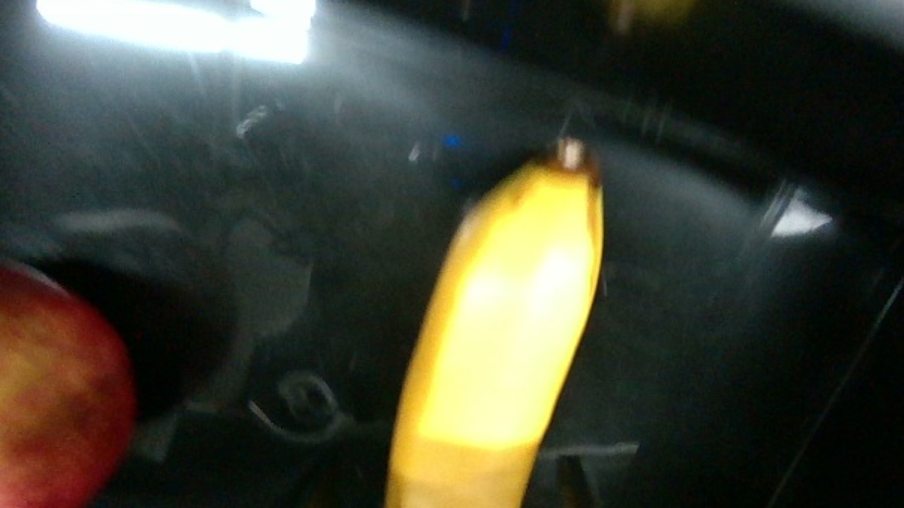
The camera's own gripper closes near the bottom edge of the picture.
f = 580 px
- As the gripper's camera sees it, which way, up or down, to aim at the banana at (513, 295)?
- I'd say up.
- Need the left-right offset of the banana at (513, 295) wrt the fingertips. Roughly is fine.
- 17mm right.
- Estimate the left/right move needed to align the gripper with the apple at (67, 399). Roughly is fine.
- Looks like 81mm left.
